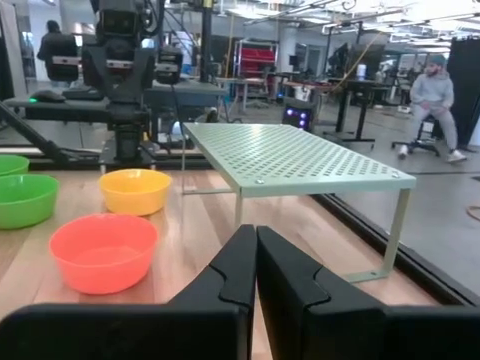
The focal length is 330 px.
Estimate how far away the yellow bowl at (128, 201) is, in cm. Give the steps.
Actual size ≈ 10.1 cm
Edge pixels: (102, 192), (167, 192)
Apparent size = 167 − 102 = 65 px
Distance from the camera = focal length × actual size ÷ apparent size = 330 × 10.1 ÷ 65 = 51.3 cm
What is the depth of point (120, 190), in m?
0.58
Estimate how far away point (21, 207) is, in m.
0.45
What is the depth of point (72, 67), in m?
0.45
